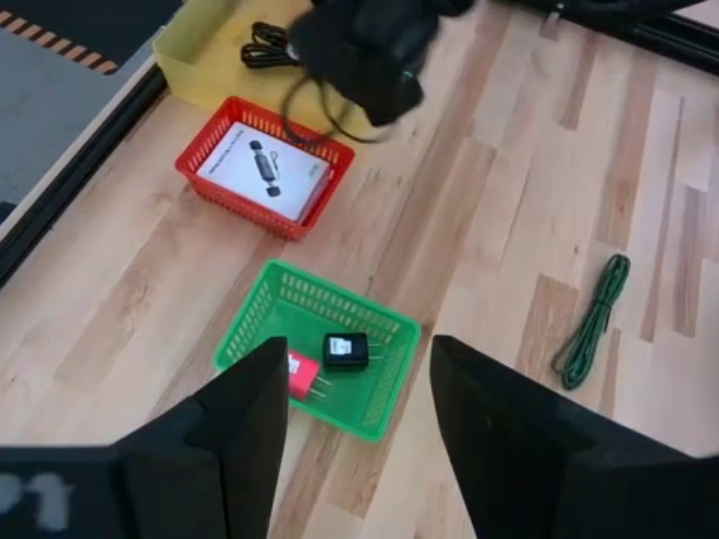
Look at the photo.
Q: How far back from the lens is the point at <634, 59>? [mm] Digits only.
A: 746
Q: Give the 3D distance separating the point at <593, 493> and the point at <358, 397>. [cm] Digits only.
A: 40.9
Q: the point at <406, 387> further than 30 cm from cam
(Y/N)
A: Y.
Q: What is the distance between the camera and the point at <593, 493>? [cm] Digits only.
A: 5.6
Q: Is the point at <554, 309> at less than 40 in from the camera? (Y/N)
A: Y.
